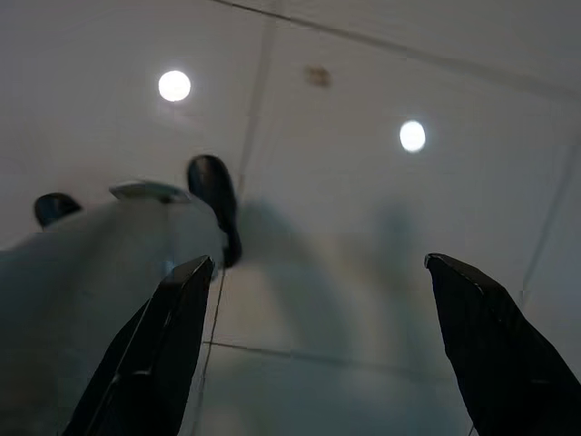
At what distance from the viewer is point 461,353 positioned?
91 mm

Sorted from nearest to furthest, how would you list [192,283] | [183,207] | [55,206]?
[192,283] → [183,207] → [55,206]

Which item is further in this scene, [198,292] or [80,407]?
[198,292]

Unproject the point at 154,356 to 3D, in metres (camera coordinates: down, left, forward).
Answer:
(0.027, 0.026, 0.070)

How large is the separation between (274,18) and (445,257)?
569 mm

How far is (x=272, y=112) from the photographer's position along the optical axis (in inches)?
23.37

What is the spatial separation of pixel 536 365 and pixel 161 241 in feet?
0.677

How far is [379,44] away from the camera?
0.596m

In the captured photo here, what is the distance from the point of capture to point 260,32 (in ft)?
1.888

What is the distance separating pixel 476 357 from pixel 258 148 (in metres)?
0.542

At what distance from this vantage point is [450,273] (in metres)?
0.099

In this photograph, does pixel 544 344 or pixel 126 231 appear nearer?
pixel 544 344

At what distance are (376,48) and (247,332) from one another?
529mm

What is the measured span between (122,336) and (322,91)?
0.572 meters

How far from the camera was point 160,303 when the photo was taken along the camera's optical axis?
0.082m

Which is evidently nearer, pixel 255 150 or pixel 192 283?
pixel 192 283

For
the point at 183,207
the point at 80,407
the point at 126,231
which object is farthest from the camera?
the point at 183,207

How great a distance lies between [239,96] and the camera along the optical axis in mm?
586

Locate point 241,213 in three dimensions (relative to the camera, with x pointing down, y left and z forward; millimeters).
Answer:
(0, 83, 611)

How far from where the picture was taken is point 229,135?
59.2cm

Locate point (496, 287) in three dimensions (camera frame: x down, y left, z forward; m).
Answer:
(0.017, -0.048, 0.086)

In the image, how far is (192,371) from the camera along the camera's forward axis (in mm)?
94

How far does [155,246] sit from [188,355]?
0.146 m
